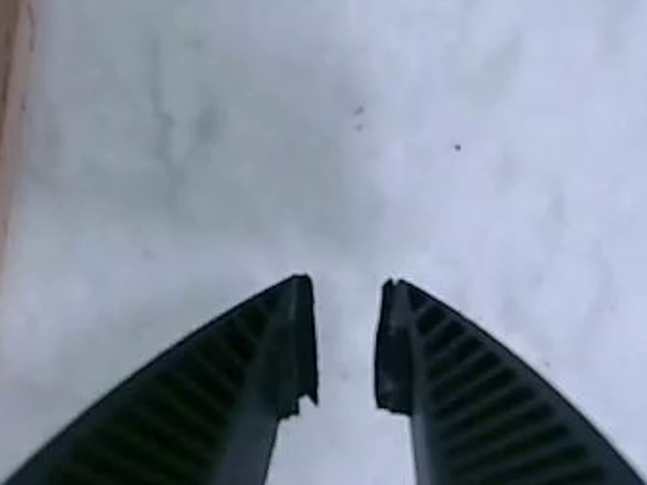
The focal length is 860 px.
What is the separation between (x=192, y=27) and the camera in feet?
0.420

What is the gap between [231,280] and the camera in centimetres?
14.1

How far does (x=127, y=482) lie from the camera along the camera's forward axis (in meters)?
0.091

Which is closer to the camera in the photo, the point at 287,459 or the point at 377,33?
the point at 377,33

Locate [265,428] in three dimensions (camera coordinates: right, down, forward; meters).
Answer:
(-0.007, 0.024, 0.114)

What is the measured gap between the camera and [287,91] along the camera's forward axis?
130mm

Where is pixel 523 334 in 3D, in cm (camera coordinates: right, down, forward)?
(3.2, 1.5, 14.1)

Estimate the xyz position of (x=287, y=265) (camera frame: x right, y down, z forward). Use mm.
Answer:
(-6, 4, 140)

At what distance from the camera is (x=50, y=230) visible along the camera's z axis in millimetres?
140

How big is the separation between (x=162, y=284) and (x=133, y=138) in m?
0.024

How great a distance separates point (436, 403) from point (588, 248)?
0.049m

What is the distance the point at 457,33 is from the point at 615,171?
0.107 ft

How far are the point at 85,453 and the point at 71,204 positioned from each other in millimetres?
54

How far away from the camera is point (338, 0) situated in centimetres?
12.6

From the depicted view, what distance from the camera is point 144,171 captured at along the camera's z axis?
136mm

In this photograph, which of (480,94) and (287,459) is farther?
(287,459)

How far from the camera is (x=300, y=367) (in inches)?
4.81

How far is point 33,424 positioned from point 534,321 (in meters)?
0.086

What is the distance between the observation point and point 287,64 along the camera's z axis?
12.9cm
